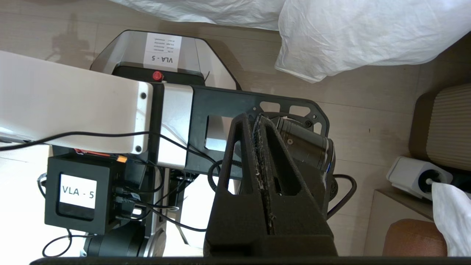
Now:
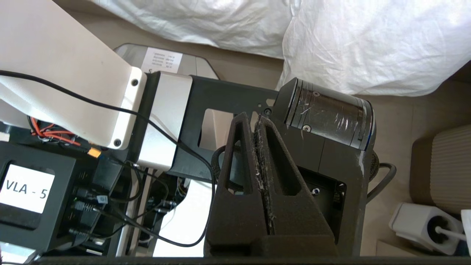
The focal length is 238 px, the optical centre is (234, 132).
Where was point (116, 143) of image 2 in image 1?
[137, 149]
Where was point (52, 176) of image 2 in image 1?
[94, 181]
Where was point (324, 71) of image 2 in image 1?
[320, 52]
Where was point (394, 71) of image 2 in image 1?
[388, 50]
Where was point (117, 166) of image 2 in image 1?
[141, 166]
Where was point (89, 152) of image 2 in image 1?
[118, 159]
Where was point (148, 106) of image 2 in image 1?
[158, 115]
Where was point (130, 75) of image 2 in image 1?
[138, 90]
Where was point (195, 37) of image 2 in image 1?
[192, 17]
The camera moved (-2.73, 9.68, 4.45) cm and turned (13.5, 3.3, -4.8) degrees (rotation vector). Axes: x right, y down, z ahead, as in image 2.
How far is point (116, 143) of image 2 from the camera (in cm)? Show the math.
Match in image 1: (137, 149)
Lens distortion: small
Without the rotation = (137, 149) rotated by (-13.5, -3.3, 4.8) degrees = (112, 199)
Disparity in y = 199 - 143 = 56 px
Pixels from centre = 199 - 132 = 67 px
Depth = (focal length * move down - pixels from centre * move ahead) / disparity = (238 * 9.68 - 67 * 4.45) / 56 = (2303.84 - 298.15) / 56 = 2005.69 / 56 = 35.8 cm
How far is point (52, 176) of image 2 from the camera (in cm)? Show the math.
Match in image 1: (94, 181)
Lens distortion: small
Without the rotation = (94, 181) rotated by (-13.5, -3.3, 4.8) degrees = (56, 232)
Disparity in y = 232 - 176 = 56 px
Pixels from centre = 232 - 132 = 100 px
Depth = (focal length * move down - pixels from centre * move ahead) / disparity = (238 * 9.68 - 100 * 4.45) / 56 = (2303.84 - 445) / 56 = 1858.84 / 56 = 33.2 cm
